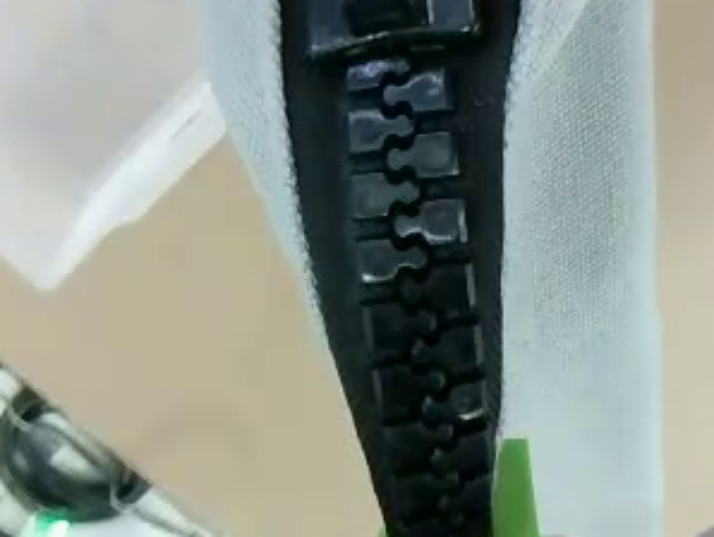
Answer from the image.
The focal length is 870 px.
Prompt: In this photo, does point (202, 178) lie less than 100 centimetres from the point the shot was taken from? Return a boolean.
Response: true

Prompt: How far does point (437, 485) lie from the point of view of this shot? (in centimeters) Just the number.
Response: 10.5

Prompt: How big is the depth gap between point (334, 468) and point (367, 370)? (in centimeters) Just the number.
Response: 49.8

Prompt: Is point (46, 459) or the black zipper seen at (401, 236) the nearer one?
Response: black zipper seen at (401, 236)

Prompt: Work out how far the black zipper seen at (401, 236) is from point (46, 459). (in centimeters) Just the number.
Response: 73.4

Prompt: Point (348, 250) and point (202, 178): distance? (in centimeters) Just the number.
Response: 40.9

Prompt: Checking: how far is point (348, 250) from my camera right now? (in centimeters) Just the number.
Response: 9.5

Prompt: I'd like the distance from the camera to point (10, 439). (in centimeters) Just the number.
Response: 73.8

